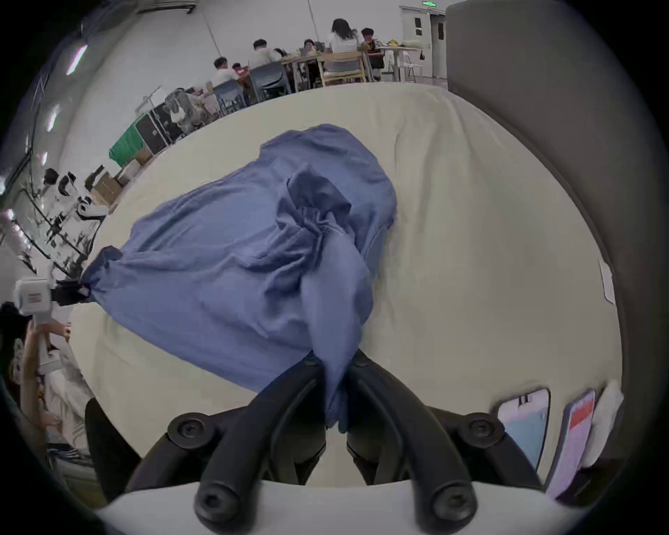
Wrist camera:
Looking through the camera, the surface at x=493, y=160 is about 10.7 inches away.
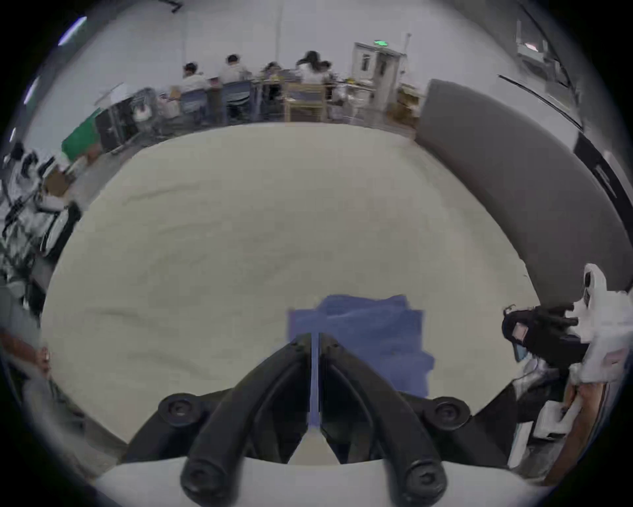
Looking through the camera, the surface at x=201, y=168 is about 24.4 inches away.
